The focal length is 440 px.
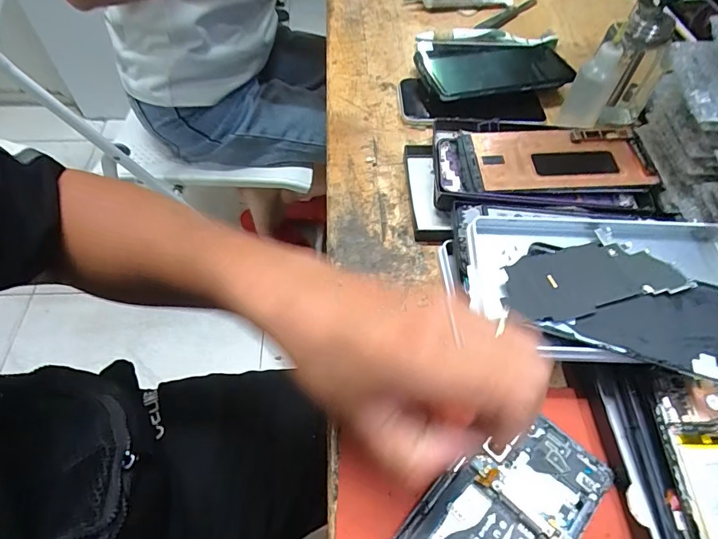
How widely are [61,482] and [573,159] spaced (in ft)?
1.510

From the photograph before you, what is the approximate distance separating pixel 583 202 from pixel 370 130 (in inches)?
8.03

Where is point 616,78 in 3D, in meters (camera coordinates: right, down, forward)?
(0.231, -0.171, 0.396)

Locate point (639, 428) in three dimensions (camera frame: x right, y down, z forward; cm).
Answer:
(16.9, 9.6, 26.7)

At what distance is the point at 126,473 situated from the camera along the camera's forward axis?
12.54 inches

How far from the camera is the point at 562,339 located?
26.5 centimetres

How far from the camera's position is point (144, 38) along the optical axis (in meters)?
0.630

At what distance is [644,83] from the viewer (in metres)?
0.431

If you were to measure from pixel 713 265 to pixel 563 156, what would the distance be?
0.137m

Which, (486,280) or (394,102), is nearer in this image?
(486,280)

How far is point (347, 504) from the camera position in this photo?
0.848 ft

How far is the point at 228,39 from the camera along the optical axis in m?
0.642

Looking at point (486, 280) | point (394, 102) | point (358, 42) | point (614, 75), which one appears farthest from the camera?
point (358, 42)

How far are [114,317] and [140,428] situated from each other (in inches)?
32.10

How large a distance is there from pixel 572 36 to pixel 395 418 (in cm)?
53.2

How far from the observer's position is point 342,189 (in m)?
0.394

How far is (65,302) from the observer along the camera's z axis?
1047 mm

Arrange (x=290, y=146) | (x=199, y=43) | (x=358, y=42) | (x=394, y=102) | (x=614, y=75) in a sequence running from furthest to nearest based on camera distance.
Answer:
(x=290, y=146)
(x=199, y=43)
(x=358, y=42)
(x=394, y=102)
(x=614, y=75)

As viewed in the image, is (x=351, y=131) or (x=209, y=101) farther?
(x=209, y=101)

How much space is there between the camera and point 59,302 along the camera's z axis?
3.438 feet

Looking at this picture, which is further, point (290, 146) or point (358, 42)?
point (290, 146)

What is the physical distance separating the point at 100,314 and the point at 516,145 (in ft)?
3.385

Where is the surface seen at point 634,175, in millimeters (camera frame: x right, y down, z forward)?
(221, -75, 356)
